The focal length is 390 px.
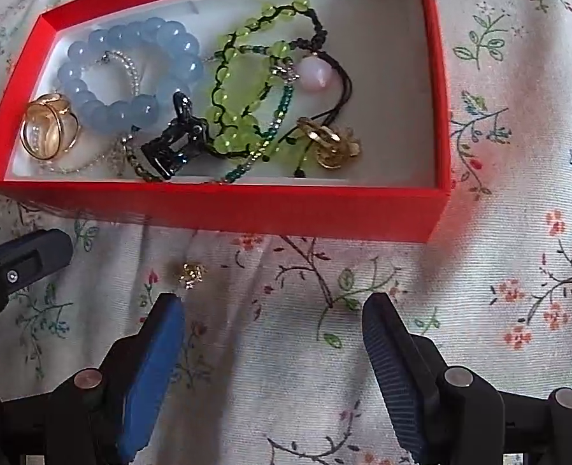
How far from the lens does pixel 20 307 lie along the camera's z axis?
169 millimetres

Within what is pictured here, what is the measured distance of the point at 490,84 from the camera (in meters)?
0.146

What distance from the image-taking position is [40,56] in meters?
0.150

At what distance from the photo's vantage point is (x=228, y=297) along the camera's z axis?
147 millimetres

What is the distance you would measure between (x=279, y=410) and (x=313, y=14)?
141 mm

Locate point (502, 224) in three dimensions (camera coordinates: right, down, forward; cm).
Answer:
(8.0, -0.2, 12.9)

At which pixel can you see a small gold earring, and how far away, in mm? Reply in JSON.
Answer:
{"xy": [191, 274], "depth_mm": 156}

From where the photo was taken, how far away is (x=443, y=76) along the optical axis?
3.48 inches

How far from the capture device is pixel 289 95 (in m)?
0.109

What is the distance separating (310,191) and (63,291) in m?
0.142

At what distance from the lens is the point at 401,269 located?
13.6 cm

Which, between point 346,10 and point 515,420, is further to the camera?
point 346,10

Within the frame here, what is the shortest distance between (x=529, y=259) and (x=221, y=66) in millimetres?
132

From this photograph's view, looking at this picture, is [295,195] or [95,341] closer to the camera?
[295,195]

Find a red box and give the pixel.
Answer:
[223,211]

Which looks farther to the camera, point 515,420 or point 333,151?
point 333,151

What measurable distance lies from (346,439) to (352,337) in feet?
0.128

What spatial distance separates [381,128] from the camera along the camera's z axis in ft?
0.350

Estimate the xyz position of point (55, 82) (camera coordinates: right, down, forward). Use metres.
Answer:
(-0.111, -0.070, 0.154)
